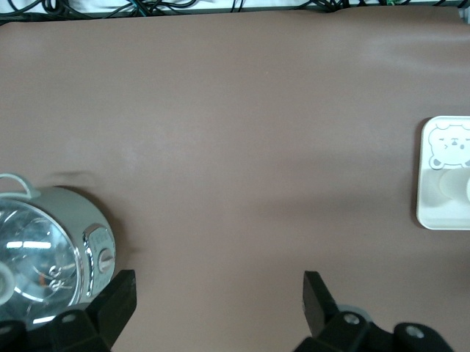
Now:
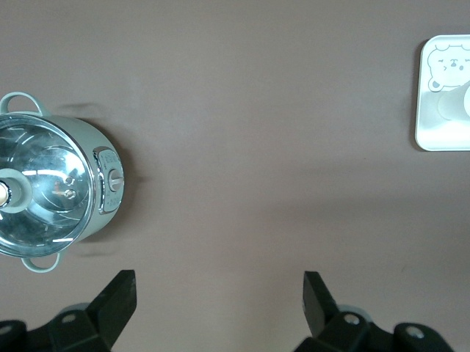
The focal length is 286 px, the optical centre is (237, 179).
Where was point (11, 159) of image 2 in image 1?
out of view
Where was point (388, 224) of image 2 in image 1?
[388, 301]
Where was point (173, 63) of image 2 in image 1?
[170, 133]
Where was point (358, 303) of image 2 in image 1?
out of view
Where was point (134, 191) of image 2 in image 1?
[126, 262]
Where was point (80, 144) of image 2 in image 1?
[68, 227]
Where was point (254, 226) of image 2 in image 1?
[249, 300]
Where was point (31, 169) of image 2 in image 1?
[17, 241]
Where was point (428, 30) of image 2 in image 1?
[429, 109]
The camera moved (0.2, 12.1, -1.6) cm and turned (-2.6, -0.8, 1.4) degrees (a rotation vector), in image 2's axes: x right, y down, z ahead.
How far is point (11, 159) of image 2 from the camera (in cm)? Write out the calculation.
Same point in image 1: out of view, so can't triangulate
Depth by eye ≈ 51.4 cm
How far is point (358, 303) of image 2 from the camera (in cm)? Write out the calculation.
Same point in image 1: out of view, so can't triangulate
Depth by eye ≈ 62.4 cm
